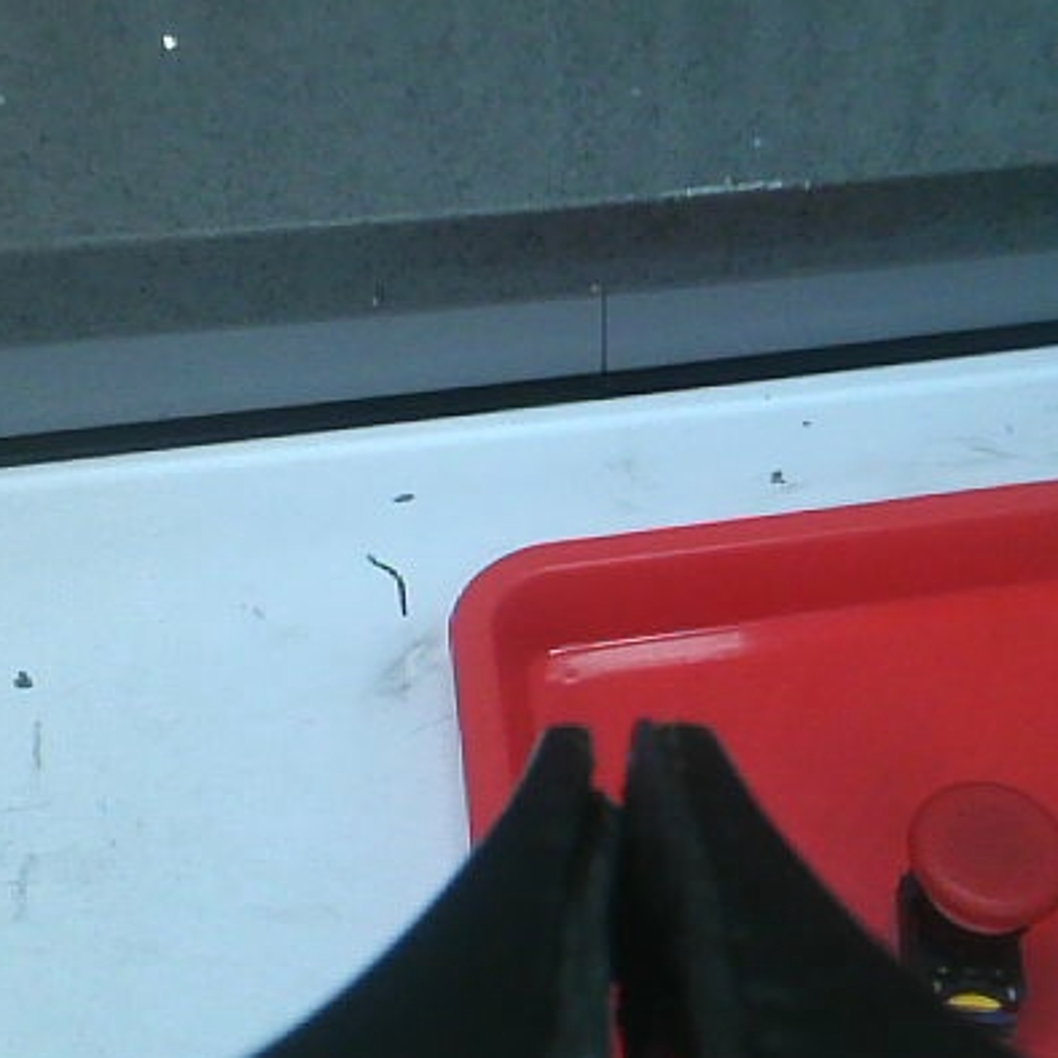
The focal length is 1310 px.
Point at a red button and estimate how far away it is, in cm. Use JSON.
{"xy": [992, 855], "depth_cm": 31.0}
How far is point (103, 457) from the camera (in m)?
0.54
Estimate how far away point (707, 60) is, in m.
0.53
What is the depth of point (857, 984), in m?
0.08
